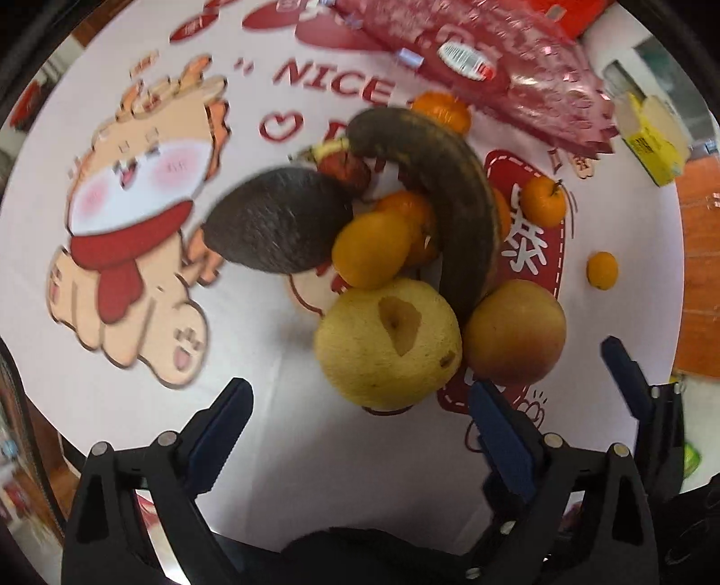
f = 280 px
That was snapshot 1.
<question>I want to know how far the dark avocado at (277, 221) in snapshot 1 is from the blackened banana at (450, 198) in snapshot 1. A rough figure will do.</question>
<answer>Approximately 8 cm.</answer>
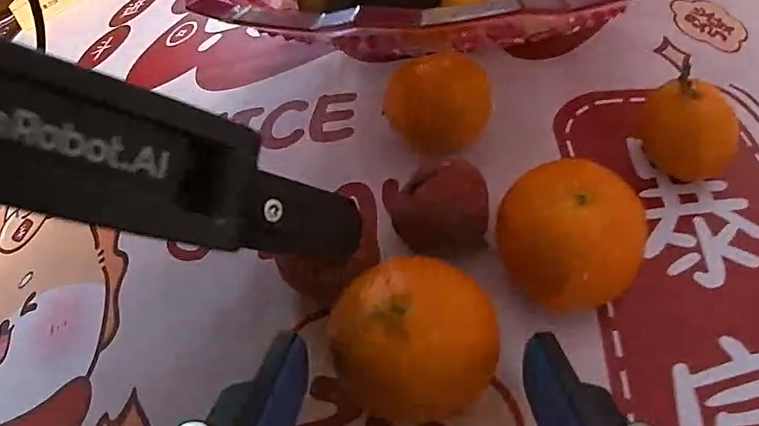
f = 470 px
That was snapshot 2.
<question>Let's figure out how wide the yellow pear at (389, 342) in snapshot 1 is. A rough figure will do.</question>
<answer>Roughly 7 cm.</answer>
